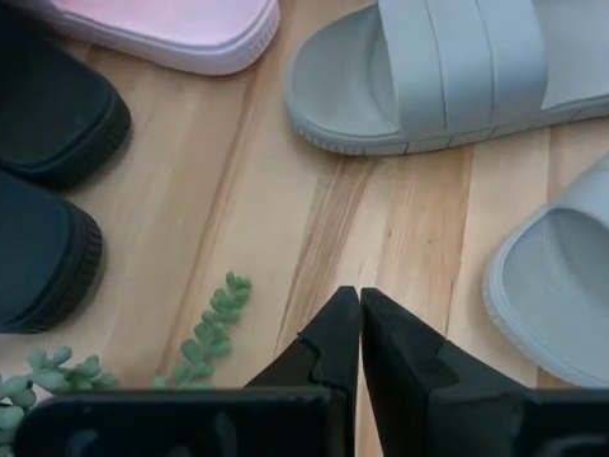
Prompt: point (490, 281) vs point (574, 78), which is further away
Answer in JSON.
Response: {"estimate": "point (574, 78)"}

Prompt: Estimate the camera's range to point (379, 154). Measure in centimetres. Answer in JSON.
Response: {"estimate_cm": 24.5}

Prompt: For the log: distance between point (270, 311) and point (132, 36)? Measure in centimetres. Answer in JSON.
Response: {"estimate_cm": 19.2}

